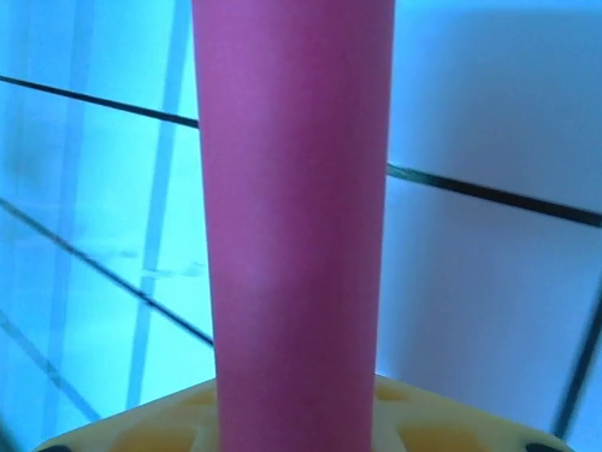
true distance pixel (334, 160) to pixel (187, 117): 200 mm
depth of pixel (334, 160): 47 mm
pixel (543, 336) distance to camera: 138 mm
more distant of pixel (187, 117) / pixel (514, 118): pixel (187, 117)
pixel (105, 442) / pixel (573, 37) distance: 144 mm
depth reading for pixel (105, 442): 65 mm
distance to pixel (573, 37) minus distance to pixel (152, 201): -125 mm
